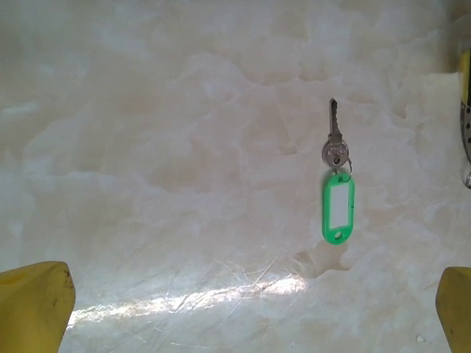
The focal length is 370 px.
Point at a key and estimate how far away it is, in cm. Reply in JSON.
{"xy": [336, 153], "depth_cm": 23.1}
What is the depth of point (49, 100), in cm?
16.7
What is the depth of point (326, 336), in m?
0.252
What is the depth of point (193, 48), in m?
0.188
